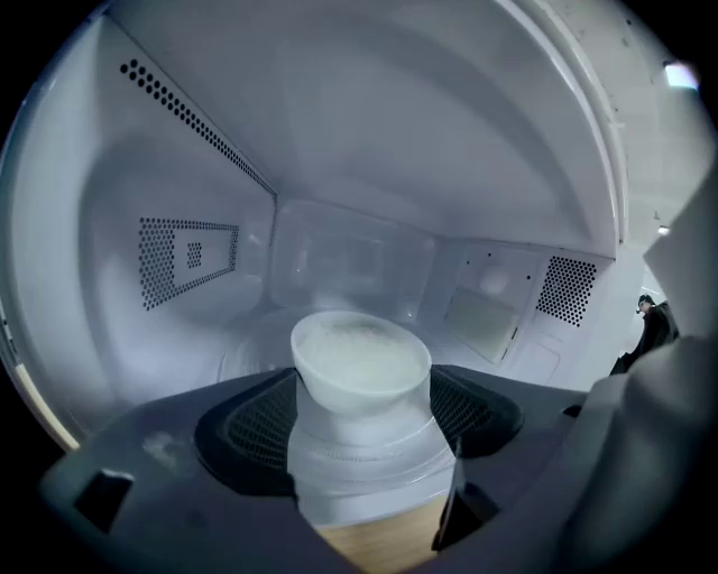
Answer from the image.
Estimate depth: the surface at column 211, row 290. (in mm) 131 mm
Tell me which of the surface at column 303, row 295 and the surface at column 516, row 296 sits nearer to the lens. the surface at column 516, row 296
depth from camera for the surface at column 517, row 322
(in mm) 139 mm
Can you see whether the surface at column 367, row 243 or the surface at column 507, row 334 is farther from the camera? the surface at column 367, row 243
